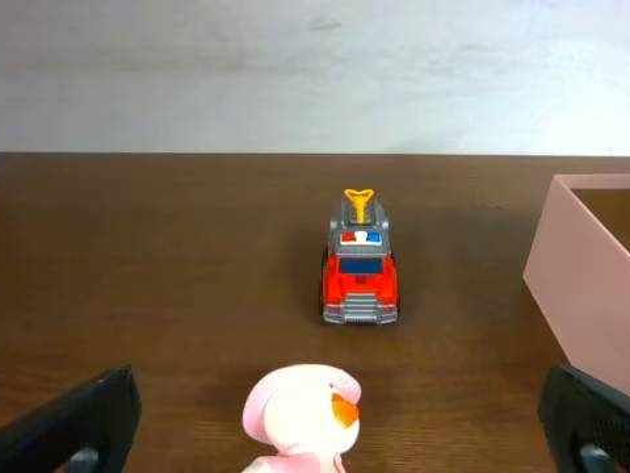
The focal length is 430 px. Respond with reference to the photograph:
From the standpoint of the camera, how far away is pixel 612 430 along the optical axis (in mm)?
69

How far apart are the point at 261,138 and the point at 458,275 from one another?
0.367 meters

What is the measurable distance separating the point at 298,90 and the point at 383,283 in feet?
1.184

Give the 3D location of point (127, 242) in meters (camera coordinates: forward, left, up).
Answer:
(0.456, 0.194, -0.006)

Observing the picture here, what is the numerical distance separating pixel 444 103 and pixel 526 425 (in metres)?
0.439

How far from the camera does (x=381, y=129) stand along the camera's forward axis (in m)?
0.605

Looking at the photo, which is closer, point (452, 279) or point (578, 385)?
point (578, 385)

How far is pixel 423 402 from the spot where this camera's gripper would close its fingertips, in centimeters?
21.2

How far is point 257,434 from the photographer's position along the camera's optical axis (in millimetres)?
247

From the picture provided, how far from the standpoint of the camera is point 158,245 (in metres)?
0.451

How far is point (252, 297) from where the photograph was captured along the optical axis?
376mm

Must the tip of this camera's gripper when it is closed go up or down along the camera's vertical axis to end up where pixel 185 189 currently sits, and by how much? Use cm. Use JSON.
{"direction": "up", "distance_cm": 9.3}

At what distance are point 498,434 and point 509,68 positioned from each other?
0.468 metres

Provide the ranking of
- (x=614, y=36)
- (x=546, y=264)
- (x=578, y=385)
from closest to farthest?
(x=578, y=385), (x=546, y=264), (x=614, y=36)

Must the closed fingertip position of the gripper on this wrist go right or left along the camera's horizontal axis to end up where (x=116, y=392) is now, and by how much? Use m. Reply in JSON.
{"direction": "left", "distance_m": 0.046}

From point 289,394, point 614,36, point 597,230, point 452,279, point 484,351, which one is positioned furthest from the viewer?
point 614,36

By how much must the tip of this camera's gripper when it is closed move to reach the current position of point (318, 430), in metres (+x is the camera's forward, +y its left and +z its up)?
(0.134, 0.003, -0.070)

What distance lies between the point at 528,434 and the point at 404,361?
0.091 m

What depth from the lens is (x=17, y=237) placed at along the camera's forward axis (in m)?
0.475

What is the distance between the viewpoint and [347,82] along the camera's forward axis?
57.3 centimetres

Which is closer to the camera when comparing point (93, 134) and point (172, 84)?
point (172, 84)

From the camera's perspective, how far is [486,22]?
517mm

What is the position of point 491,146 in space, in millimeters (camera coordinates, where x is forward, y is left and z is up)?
(602, -257, 131)

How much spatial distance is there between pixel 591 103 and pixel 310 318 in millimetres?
498

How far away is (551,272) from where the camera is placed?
328 mm

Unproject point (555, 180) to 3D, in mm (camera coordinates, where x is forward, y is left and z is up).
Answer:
(322, -189, 44)

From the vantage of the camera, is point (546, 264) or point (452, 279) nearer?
point (546, 264)
